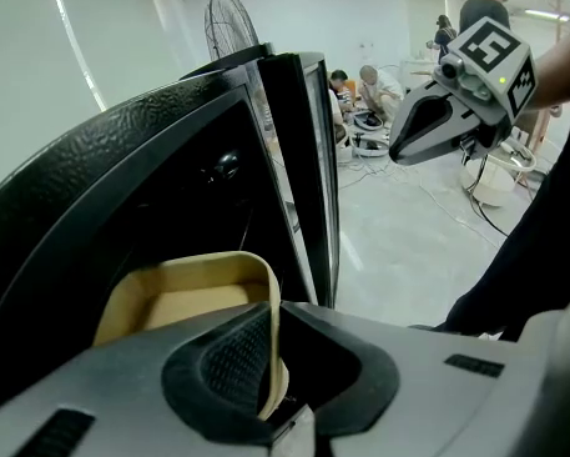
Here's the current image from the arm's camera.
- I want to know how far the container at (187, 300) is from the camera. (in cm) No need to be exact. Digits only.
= 16
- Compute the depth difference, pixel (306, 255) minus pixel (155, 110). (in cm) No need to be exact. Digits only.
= 36
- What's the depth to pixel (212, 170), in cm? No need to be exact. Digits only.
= 21
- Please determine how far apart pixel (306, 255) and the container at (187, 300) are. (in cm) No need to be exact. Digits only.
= 31
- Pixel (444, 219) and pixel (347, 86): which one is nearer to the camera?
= pixel (444, 219)
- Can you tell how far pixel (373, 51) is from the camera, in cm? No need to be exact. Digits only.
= 258
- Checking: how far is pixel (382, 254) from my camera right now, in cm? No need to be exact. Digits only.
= 115
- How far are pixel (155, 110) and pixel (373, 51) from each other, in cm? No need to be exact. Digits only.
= 454
